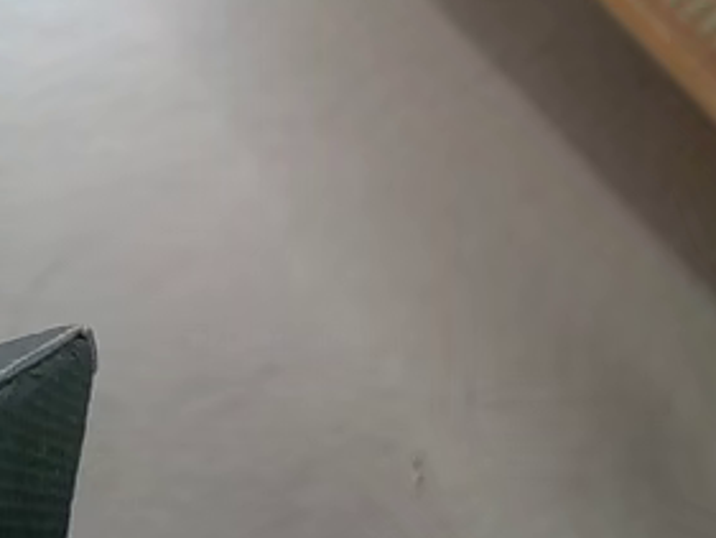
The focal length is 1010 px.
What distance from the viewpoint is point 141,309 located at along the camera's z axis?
0.542 ft

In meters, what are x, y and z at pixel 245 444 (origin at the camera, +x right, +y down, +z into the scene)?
(-0.017, 0.026, 0.150)

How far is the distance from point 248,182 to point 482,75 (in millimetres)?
57

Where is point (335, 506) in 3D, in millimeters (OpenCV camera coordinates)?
(-3, 34, 145)

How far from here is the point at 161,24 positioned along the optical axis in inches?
8.42

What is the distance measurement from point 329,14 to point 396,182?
0.053 metres

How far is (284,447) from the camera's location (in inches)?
5.93

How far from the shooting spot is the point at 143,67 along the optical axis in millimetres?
204

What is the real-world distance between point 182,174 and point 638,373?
0.289 feet

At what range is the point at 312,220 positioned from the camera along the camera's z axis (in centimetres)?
18.1

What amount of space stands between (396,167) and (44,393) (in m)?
0.115

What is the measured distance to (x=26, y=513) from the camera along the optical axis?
0.081m

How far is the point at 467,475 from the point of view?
0.150 meters

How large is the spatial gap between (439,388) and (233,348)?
0.034 meters

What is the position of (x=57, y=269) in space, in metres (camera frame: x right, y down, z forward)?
(-0.051, 0.000, 0.169)

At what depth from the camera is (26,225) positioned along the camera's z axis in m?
0.175

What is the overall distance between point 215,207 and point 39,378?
9.8 cm

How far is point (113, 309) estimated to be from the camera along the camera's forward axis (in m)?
0.165
